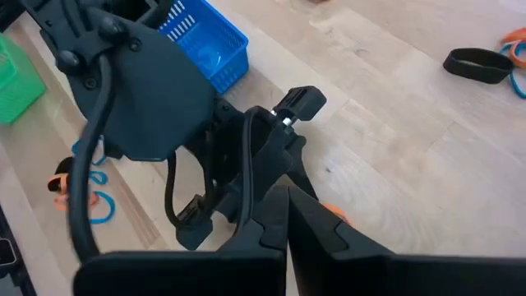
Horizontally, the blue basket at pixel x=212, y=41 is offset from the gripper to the left.
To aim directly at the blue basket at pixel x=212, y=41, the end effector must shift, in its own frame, up.
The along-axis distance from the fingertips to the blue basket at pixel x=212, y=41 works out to 32 cm.
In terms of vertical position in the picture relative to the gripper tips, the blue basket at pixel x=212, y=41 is further up.
